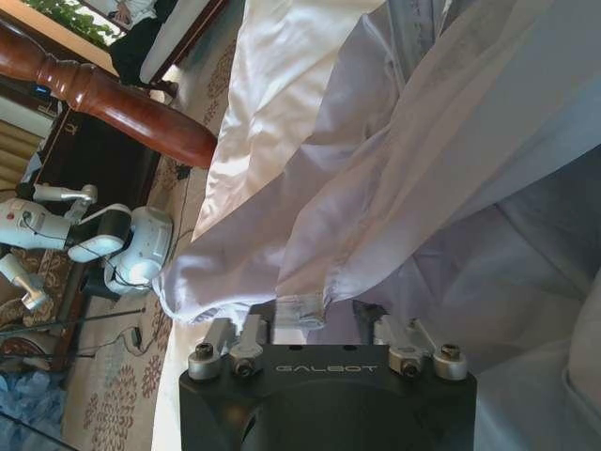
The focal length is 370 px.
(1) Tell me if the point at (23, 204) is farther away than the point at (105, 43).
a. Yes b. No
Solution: b
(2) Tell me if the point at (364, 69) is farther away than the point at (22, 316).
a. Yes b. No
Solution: b
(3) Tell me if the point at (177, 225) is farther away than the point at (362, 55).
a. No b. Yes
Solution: b
